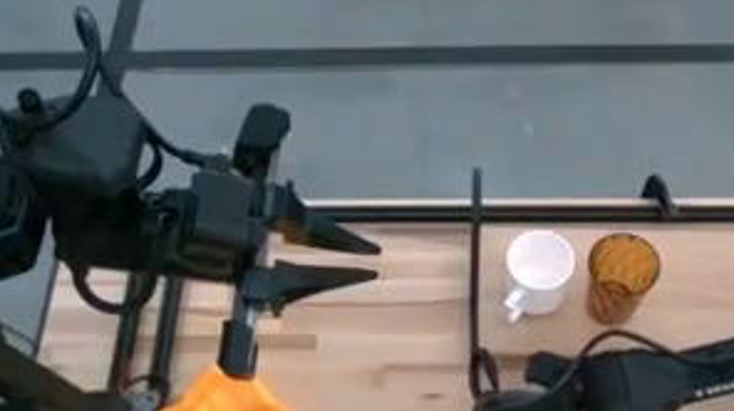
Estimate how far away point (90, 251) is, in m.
0.508
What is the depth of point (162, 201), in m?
0.512
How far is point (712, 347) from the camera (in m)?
0.677
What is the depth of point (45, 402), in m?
0.811
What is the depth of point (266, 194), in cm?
54.9
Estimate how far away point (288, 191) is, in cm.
52.7
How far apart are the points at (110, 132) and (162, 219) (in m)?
0.076
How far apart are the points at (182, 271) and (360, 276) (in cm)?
11.8
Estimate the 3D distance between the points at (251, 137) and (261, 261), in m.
0.083
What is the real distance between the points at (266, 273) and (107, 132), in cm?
12.9
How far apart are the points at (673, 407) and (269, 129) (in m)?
0.411
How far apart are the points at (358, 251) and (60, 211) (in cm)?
19.0
